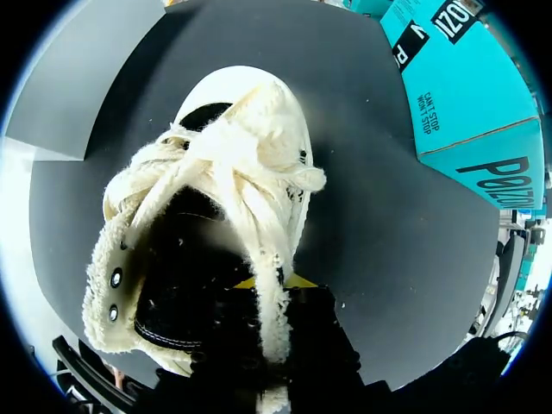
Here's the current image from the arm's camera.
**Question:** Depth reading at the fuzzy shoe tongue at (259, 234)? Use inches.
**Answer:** 2.7 in

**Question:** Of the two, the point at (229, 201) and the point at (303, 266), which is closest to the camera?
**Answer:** the point at (229, 201)

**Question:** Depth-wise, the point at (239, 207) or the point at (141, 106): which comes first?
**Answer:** the point at (239, 207)

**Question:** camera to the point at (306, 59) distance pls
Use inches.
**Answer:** 5.6 in

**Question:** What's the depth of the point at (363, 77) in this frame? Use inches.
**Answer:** 5.7 in

